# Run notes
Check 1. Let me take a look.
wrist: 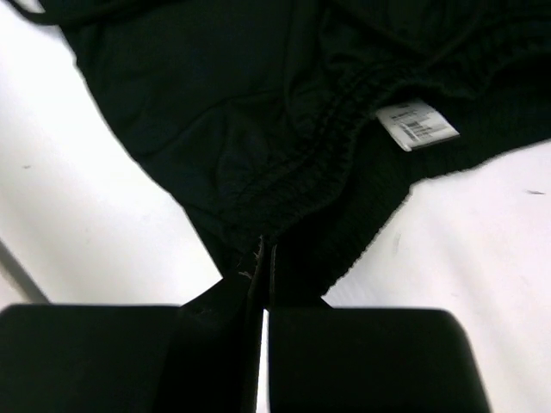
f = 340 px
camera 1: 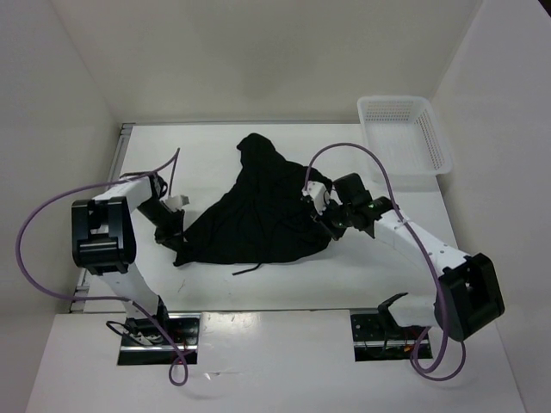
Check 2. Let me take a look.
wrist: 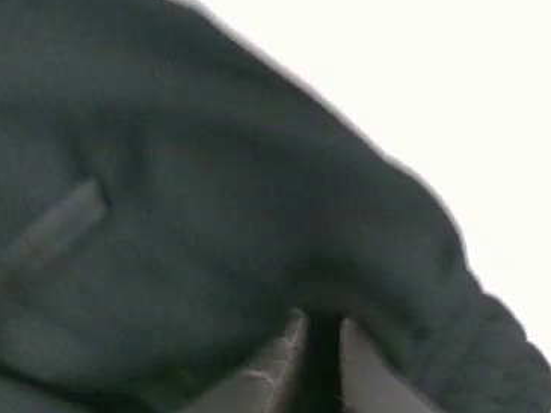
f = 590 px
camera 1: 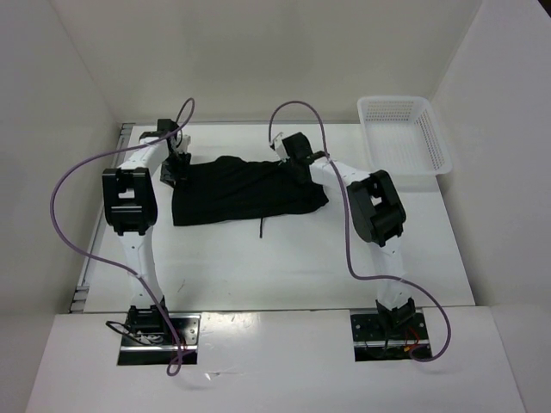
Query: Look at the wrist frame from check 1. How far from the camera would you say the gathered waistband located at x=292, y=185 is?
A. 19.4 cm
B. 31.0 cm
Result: A.
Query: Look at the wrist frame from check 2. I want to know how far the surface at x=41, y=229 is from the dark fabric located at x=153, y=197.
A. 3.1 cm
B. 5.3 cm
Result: A.
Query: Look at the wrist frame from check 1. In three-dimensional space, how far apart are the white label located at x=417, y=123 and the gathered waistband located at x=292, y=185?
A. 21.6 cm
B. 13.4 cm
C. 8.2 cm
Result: C.
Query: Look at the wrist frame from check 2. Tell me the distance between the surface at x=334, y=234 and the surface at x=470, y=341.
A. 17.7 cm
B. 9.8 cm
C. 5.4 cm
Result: C.
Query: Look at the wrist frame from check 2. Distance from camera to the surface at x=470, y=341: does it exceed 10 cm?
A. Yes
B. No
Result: A.
